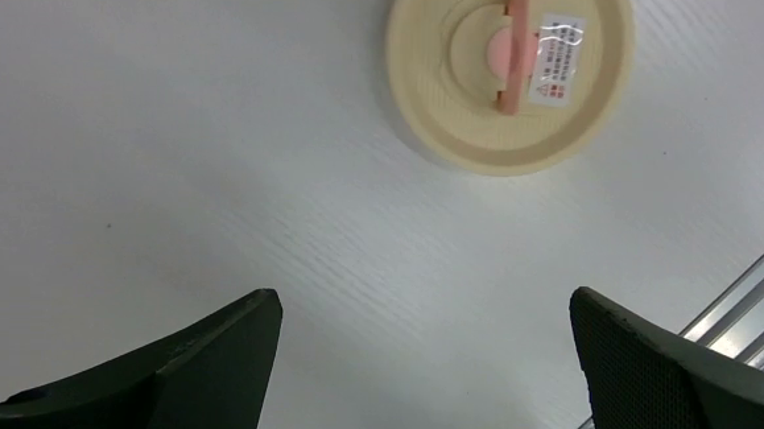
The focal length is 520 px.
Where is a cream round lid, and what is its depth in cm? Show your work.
Position in the image: (511, 29)
Edges: (387, 46), (632, 46)
Span in pixels = 632 − 387 = 245 px
Physical span ≈ 11.4 cm
Depth = focal length × physical span ÷ span in pixels = 520 × 11.4 ÷ 245 = 24.2 cm
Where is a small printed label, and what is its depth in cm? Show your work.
Position in the image: (561, 32)
Edges: (549, 106), (564, 16)
Span in pixels = √((564 − 549)² + (106 − 16)²) = 91 px
Physical span ≈ 4.0 cm
Depth = focal length × physical span ÷ span in pixels = 520 × 4.0 ÷ 91 = 22.9 cm
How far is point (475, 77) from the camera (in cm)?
23.9
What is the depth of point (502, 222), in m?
0.28
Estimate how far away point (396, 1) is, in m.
0.23
